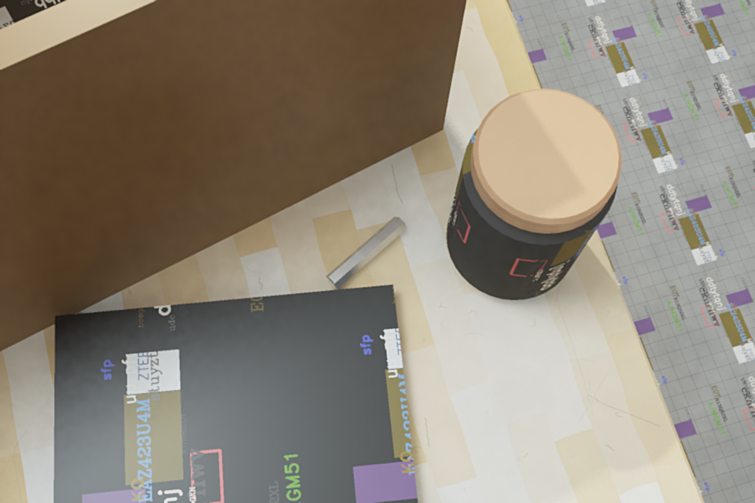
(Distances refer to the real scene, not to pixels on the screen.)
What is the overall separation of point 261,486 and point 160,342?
0.09 metres

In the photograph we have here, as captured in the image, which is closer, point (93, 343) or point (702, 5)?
point (93, 343)

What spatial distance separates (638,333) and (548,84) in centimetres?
41.1

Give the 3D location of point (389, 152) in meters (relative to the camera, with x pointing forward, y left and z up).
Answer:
(0.532, -0.007, 0.055)

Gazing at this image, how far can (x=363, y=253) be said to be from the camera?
509mm

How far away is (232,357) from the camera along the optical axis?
486mm

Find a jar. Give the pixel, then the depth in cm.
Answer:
[532,192], 40.8 cm

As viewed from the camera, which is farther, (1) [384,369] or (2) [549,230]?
(1) [384,369]

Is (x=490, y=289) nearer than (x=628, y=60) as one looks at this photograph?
Yes

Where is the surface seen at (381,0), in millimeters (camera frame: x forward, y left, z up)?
(385, -2, 101)

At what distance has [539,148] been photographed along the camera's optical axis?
0.41 metres

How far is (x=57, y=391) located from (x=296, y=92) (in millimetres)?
197

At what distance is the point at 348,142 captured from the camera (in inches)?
19.35

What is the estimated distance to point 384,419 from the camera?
47.7 centimetres

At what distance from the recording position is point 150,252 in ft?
1.59

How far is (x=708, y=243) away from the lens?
140.2 cm

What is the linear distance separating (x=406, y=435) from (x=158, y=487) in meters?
0.12

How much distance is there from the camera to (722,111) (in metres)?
1.47
